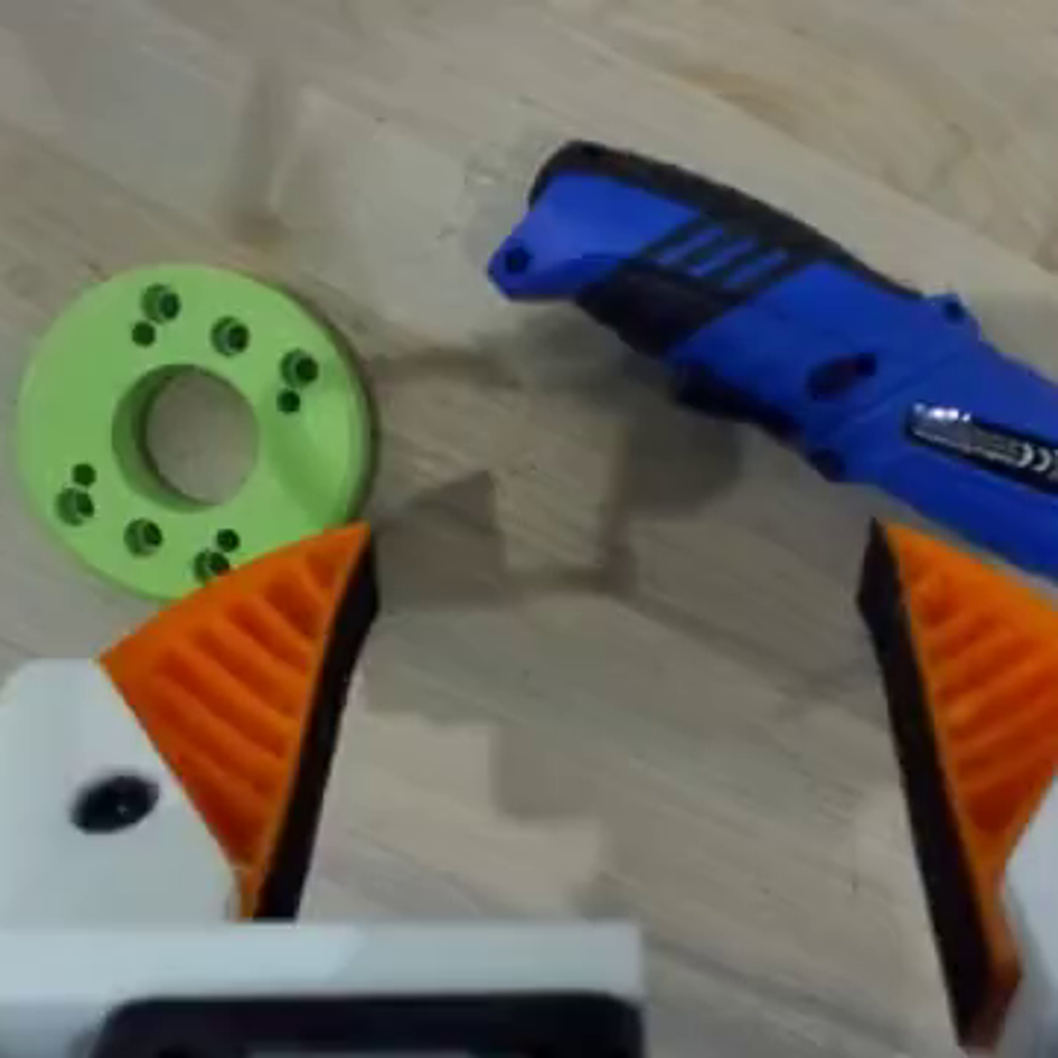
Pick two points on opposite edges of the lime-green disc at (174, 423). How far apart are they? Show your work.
Physical span ≈ 8.6 cm
Edge pixels: (28, 490), (338, 349)
Span in pixels = sqrt((338 - 28)^2 + (490 - 349)^2) = 341 px
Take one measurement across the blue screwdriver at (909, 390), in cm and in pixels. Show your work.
Physical span ≈ 5.0 cm
Edge pixels: (865, 483), (955, 297)
Span in pixels = sqrt((955 - 865)^2 + (483 - 297)^2) = 207 px
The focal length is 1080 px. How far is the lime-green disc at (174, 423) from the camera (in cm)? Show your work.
Distance from the camera = focal length * physical span / span in pixels = 1080 * 8.6 / 341 = 27.2 cm
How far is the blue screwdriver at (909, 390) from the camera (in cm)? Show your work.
Distance from the camera = focal length * physical span / span in pixels = 1080 * 5.0 / 207 = 26.1 cm
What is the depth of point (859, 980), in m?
0.31
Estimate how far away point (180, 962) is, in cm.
9.5
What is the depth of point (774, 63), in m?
0.28
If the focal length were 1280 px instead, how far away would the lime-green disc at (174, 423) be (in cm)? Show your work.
Distance from the camera = focal length * physical span / span in pixels = 1280 * 8.6 / 341 = 32.3 cm
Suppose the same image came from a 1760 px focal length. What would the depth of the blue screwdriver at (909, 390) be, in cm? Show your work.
Distance from the camera = focal length * physical span / span in pixels = 1760 * 5.0 / 207 = 42.5 cm
